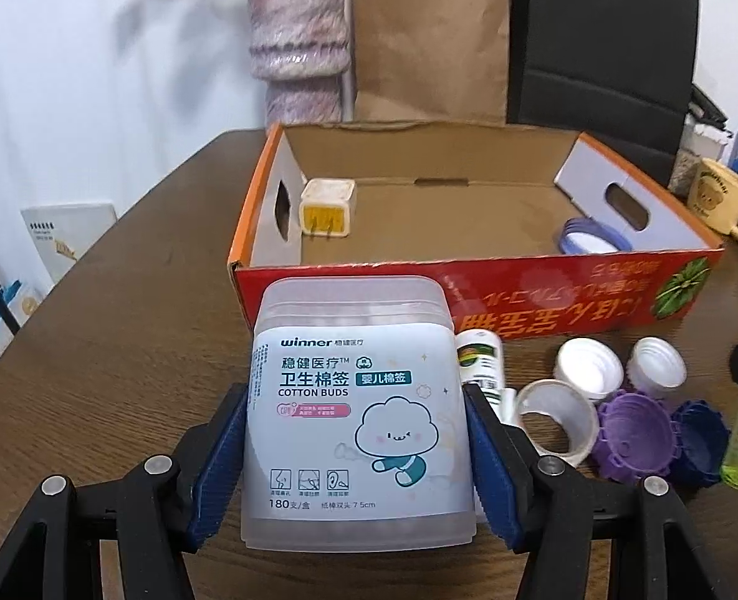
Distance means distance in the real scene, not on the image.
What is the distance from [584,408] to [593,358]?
0.147ft

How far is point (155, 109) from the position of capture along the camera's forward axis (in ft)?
1.785

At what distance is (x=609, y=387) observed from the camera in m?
0.174

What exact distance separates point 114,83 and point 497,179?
2.206ft

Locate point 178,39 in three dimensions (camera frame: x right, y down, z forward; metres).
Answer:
(-0.305, -0.420, 0.459)

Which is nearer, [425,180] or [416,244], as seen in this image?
[416,244]

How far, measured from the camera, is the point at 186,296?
0.248m

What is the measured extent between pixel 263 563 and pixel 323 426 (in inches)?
3.56

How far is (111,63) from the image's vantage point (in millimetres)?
480

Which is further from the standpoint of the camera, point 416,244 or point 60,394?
point 416,244

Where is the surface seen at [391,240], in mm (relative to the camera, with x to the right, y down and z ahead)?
(18, -46, 297)

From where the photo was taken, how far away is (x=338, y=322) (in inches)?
4.43

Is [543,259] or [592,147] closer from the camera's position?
[543,259]

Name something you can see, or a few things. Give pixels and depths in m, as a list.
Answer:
- purple-rimmed lid [593, 236]: 0.311 m
- yellow-white plug [327, 206]: 0.281 m
- cotton bud tub [349, 411]: 0.096 m

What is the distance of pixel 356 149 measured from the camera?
34.6 cm

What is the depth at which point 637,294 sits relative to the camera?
0.659 feet

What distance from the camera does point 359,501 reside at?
0.274 ft

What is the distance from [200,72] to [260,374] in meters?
0.606
